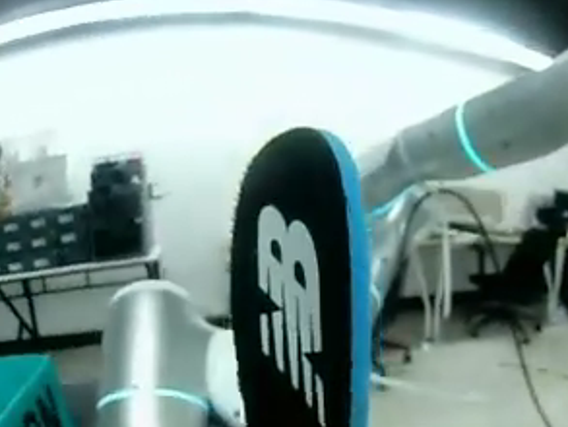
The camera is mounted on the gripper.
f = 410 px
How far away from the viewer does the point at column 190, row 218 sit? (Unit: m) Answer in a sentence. The point at column 190, row 218 sits about 2.96 meters away.
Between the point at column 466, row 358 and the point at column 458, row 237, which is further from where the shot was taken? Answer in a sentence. That would be the point at column 458, row 237.
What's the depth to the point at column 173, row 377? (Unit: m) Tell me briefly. About 0.29 meters from the camera.
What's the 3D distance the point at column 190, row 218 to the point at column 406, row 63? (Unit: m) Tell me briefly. Around 2.18 meters, point to point.
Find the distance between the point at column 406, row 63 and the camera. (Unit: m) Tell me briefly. 3.30 meters or so.
